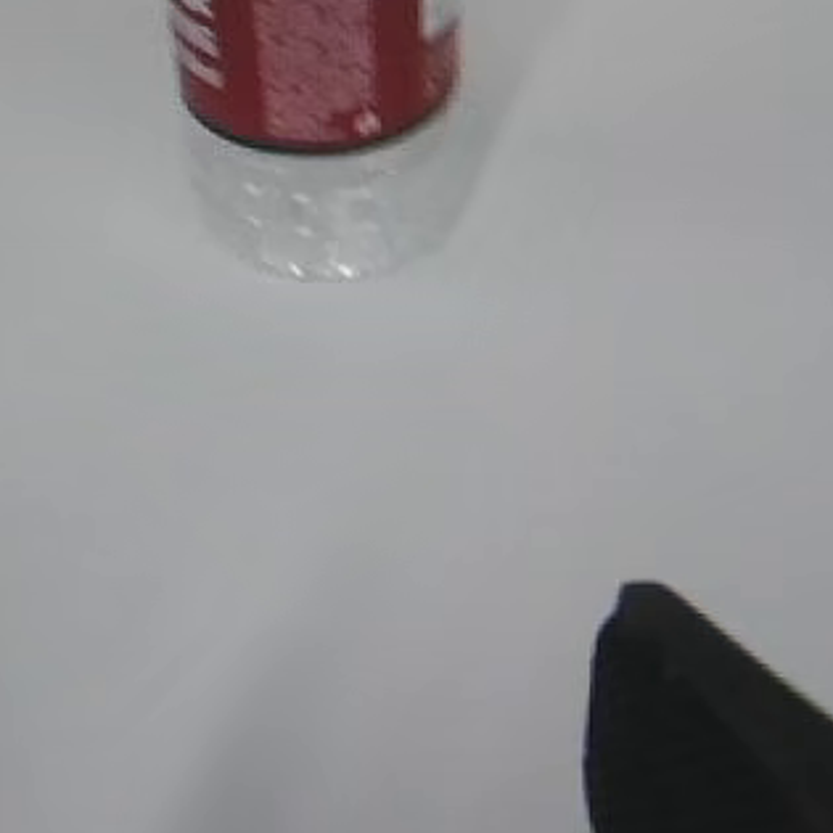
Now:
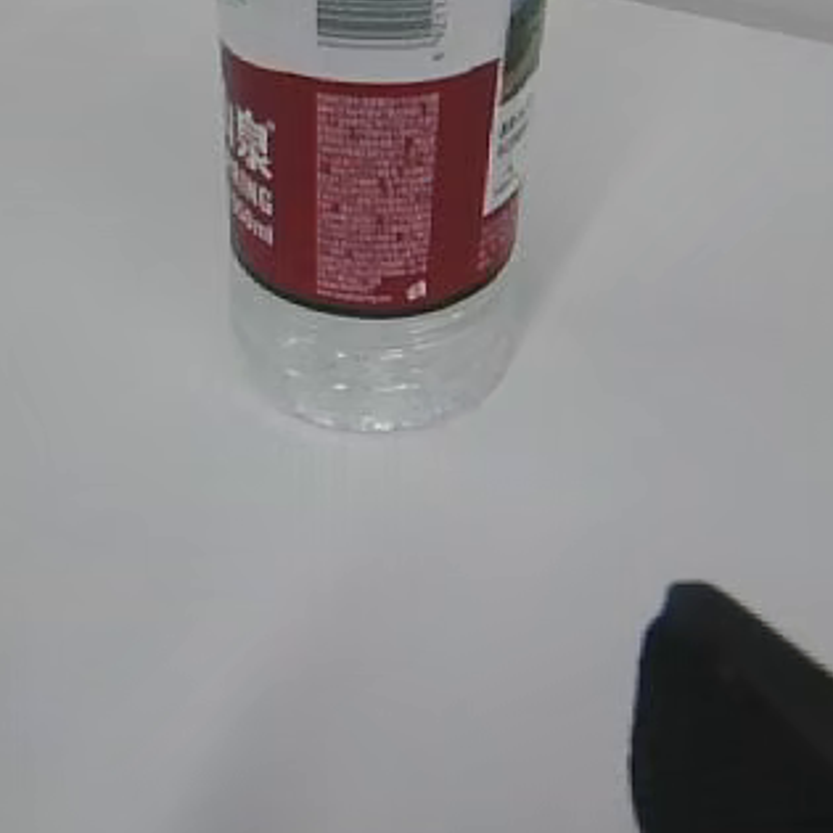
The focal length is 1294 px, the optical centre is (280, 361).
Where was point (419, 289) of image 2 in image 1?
[369, 122]
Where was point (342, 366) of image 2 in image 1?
[302, 209]
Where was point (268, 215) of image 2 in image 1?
[213, 57]
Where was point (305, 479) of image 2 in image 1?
[271, 324]
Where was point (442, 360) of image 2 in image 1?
[397, 194]
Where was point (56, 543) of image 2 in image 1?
[30, 403]
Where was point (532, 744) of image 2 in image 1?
[506, 545]
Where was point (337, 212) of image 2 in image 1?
[279, 45]
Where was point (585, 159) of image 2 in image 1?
out of view
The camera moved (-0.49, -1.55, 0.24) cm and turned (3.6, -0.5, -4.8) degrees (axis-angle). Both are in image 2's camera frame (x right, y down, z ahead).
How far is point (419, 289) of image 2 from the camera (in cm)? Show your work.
Same point in image 1: (369, 122)
Lens distortion: small
With the camera's turn undone = (369, 122) rotated by (-3.6, 0.5, 4.8) degrees = (396, 214)
Parallax in y = 214 − 289 = -75 px
Pixels from centre = 214 − 361 = -147 px
Depth = (focal length × move down − pixels from centre × move ahead) ÷ parallax = (1294 × (-1.55) − (-147) × 0.24) ÷ (-75) = (-2005.7 − (-35.28)) ÷ (-75) = -1970.42 ÷ (-75) = 26.3 cm
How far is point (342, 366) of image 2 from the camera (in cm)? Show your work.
Same point in image 1: (302, 209)
Lens distortion: small
With the camera's turn undone = (302, 209) rotated by (-3.6, 0.5, 4.8) degrees = (322, 294)
Parallax in y = 294 − 366 = -72 px
Pixels from centre = 294 − 361 = -67 px
Depth = (focal length × move down − pixels from centre × move ahead) ÷ parallax = (1294 × (-1.55) − (-67) × 0.24) ÷ (-72) = (-2005.7 − (-16.08)) ÷ (-72) = -1989.62 ÷ (-72) = 27.6 cm
